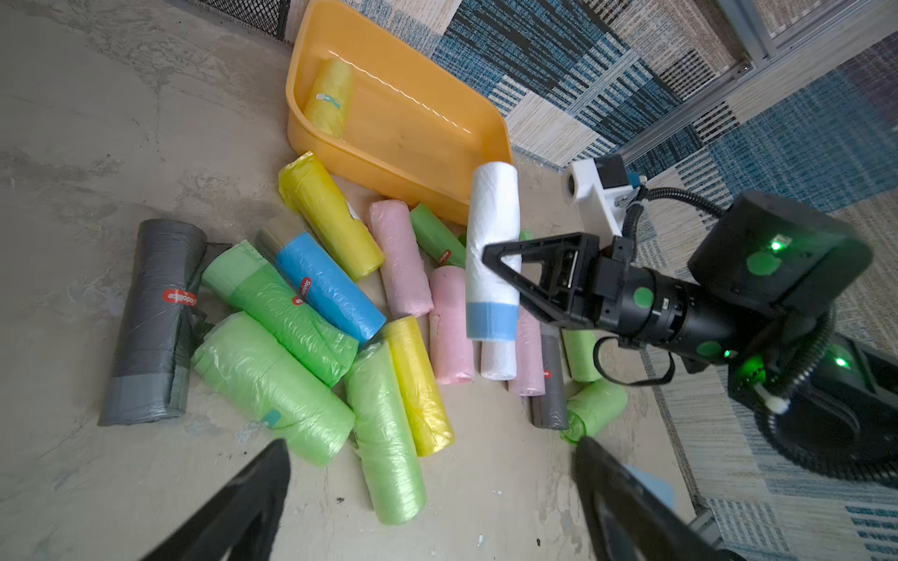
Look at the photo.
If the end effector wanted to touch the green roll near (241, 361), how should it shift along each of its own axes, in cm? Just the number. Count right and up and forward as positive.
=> -14.7, -7.7, 12.3
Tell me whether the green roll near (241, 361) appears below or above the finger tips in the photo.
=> above
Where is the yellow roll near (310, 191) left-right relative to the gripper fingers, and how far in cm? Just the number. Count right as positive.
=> -13.0
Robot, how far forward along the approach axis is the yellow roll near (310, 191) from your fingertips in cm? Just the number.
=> 27.0
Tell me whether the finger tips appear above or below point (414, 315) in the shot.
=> below
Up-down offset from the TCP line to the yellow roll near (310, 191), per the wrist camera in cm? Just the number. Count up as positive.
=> 0.9
